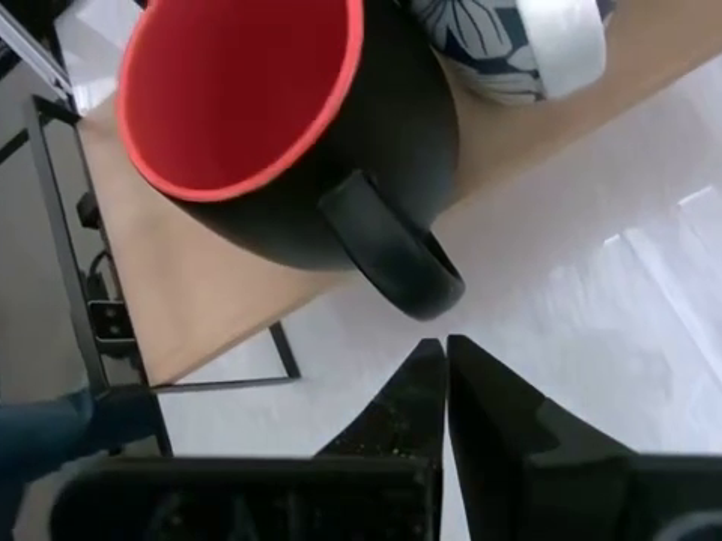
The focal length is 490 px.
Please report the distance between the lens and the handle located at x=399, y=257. Roughly 12.7 centimeters
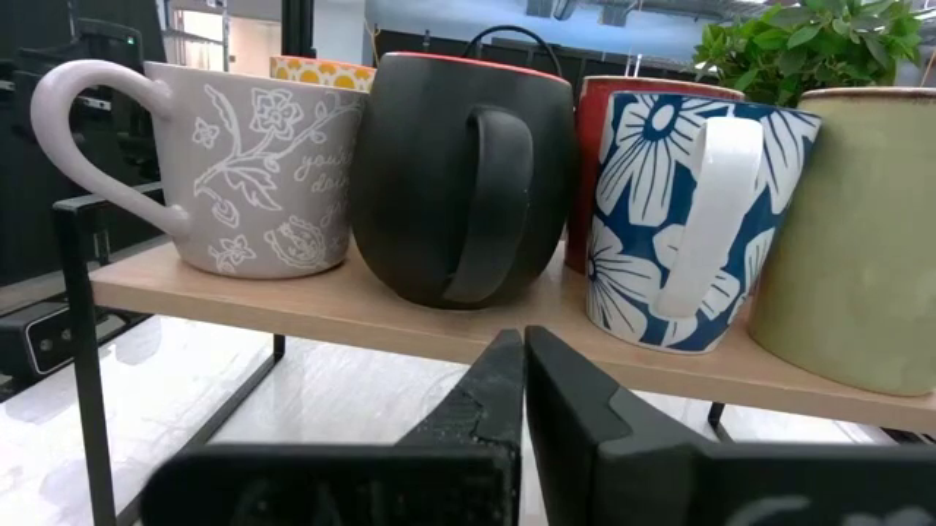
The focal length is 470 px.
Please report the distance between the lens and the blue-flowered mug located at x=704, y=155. Roughly 15.3 centimeters
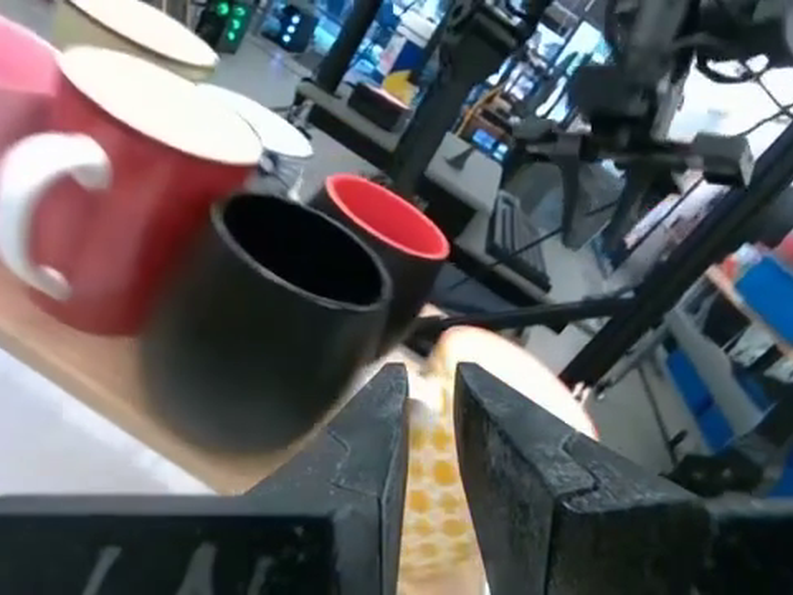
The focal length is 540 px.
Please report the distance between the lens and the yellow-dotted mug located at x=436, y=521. Roughly 22.9 centimeters
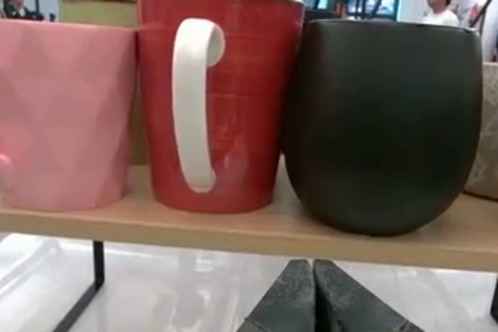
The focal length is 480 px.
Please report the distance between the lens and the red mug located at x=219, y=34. Roughly 24.1 centimeters
